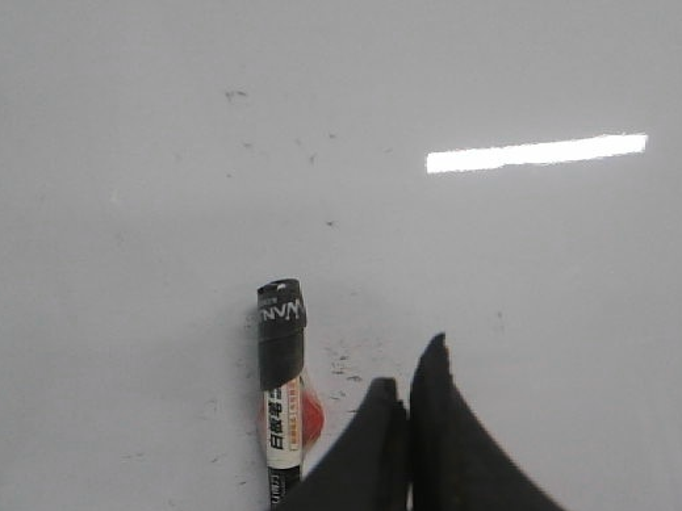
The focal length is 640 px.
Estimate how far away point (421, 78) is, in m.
0.292
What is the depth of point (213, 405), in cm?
30.6
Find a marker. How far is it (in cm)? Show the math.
Pixel: (280, 305)
Edges: (262, 393), (302, 392)
Size in the image = sqrt((302 - 262)^2 + (393 - 392)^2) = 40 px
Physical size ≈ 1.7 cm
Distance from the camera = focal length * physical size / size in the image = 640 * 1.7 / 40 = 27.2 cm
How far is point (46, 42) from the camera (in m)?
0.285
